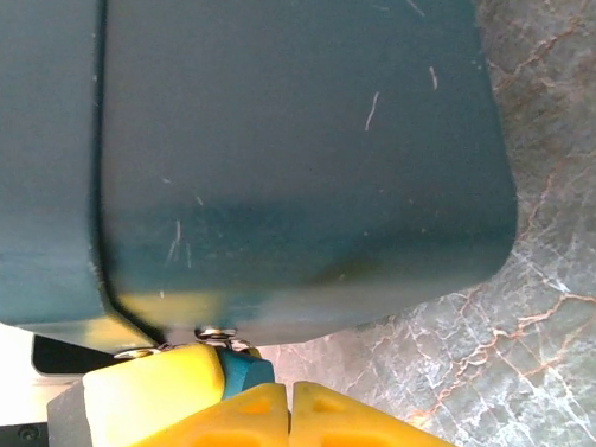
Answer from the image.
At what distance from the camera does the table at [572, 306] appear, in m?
0.111 metres
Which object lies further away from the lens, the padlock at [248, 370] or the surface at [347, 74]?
The padlock at [248, 370]
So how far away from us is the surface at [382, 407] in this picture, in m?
0.189 metres
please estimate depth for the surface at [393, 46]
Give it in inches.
2.8 inches
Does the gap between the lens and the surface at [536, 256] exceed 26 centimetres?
No
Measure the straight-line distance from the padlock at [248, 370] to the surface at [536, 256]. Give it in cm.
7.9 centimetres
